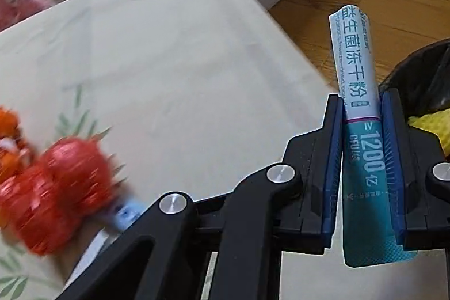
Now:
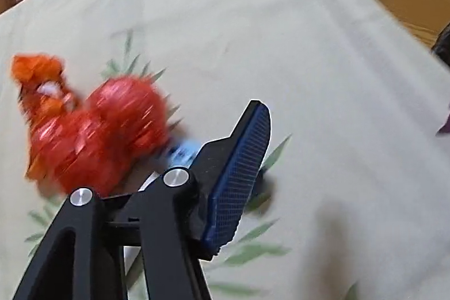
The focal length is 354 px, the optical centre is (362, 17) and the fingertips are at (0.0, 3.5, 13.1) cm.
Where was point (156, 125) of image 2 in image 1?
[101, 185]
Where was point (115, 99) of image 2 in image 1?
[65, 161]
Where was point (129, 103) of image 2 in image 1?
[76, 165]
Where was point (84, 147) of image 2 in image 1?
[39, 205]
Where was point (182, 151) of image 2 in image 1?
[127, 210]
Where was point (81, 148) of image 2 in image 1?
[36, 205]
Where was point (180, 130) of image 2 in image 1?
[125, 189]
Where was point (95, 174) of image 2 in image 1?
[50, 229]
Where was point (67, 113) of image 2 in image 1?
[23, 169]
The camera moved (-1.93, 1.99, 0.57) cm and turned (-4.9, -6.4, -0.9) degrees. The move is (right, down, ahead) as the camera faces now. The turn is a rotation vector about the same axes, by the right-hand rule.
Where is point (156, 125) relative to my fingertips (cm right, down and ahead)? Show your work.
In image 1: (101, 185)
Lens distortion: too large to triangulate
Estimated depth ~ 14.1 cm
Right of the camera ~ -9.8 cm
Down from the camera ~ 5.1 cm
Offset = (right, down, depth) - fingertips = (-9.8, 5.1, 14.1) - (0.0, 3.5, 13.1) = (-9.8, 1.6, 1.0) cm
Would closing now pinch that exact spot? no
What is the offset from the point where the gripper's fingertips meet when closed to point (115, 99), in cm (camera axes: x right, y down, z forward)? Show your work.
In image 1: (65, 161)
Lens distortion: too large to triangulate
Estimated depth ~ 13.5 cm
Right of the camera ~ -11.7 cm
Down from the camera ~ 3.9 cm
Offset = (right, down, depth) - fingertips = (-11.7, 3.9, 13.5) - (0.0, 3.5, 13.1) = (-11.7, 0.4, 0.4) cm
Would closing now pinch that exact spot? no
